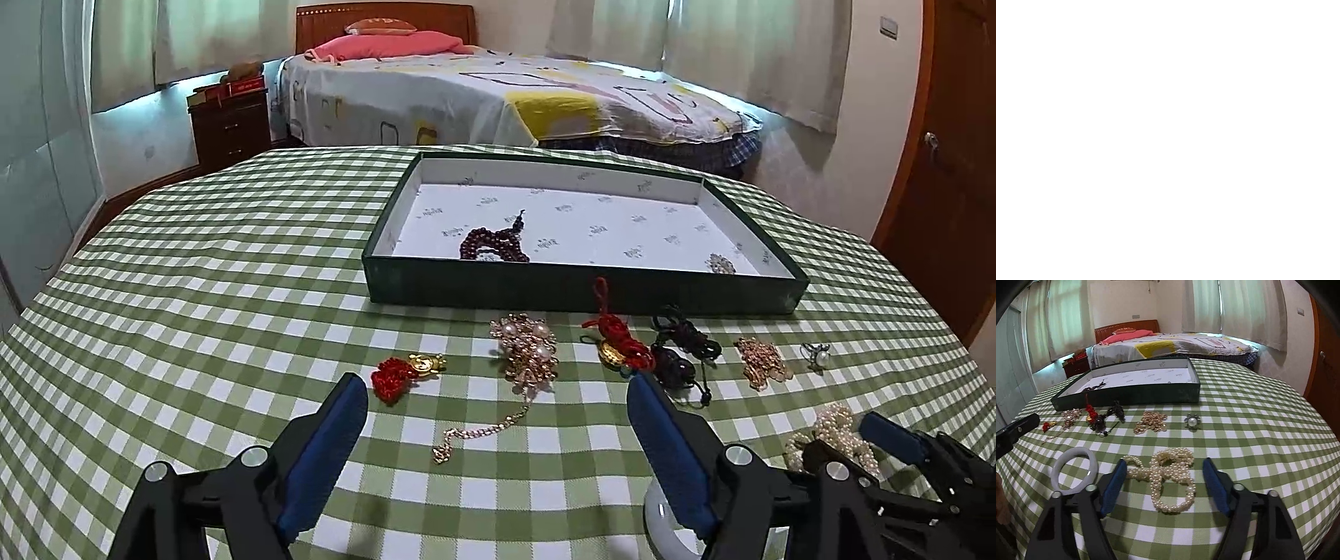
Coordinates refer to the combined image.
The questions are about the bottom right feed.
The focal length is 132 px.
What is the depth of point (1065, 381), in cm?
46.6
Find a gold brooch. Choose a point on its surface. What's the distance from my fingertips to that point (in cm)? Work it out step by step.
Where the fingertips would meet: pixel (1165, 464), depth ≈ 12.9 cm
Gold brooch: pixel (1150, 422), depth ≈ 17.8 cm
Forward = object depth − fingertip depth = 17.8 − 12.9 = 4.9 cm
Right of the fingertips ≈ -1.9 cm
Down from the fingertips ≈ -4.4 cm
Straight-line distance = √(forward² + right² + down²) = √(4.9² + (-1.9)² + (-4.4)²) = 6.9 cm
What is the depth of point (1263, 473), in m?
0.10
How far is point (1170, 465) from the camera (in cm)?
12.6
